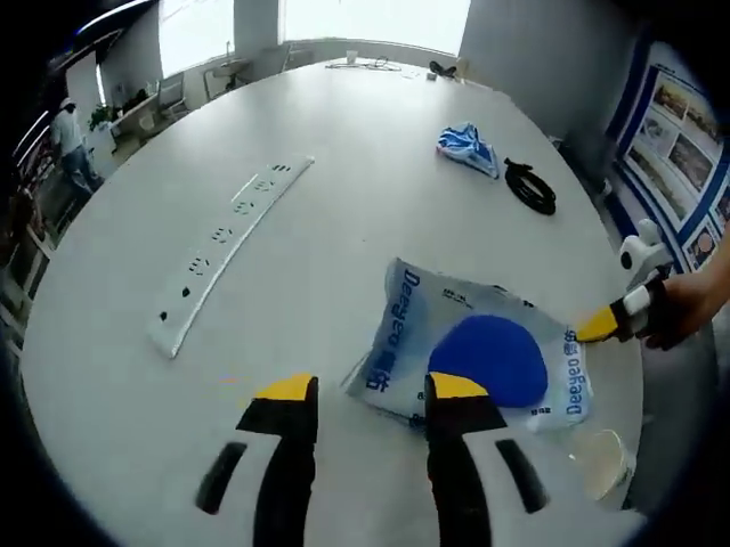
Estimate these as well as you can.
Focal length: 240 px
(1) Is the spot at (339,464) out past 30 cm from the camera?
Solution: no
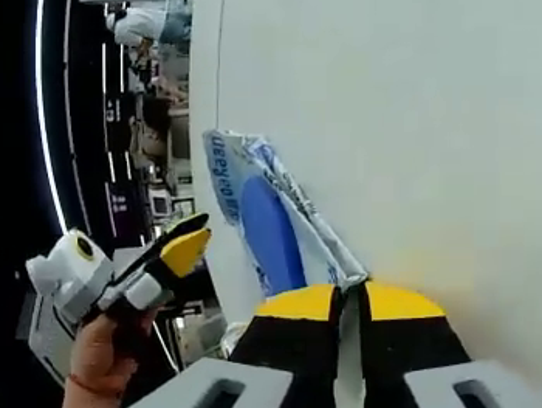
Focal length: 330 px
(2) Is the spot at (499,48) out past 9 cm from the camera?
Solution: no
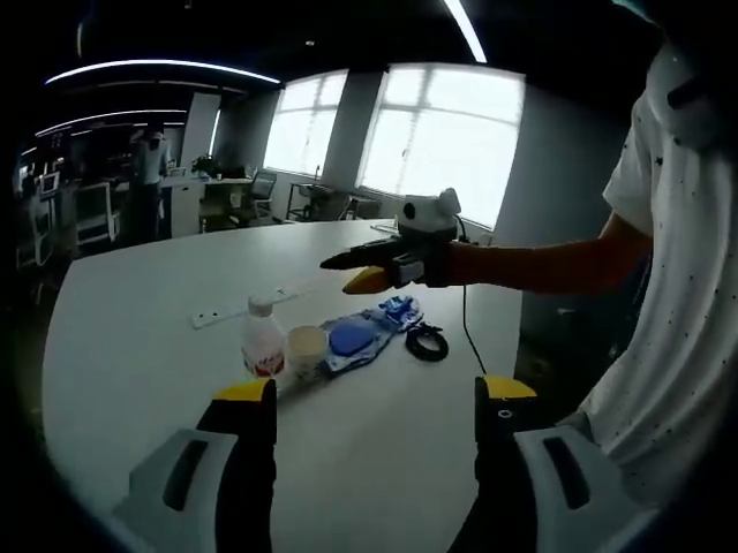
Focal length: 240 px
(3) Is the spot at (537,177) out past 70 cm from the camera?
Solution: yes
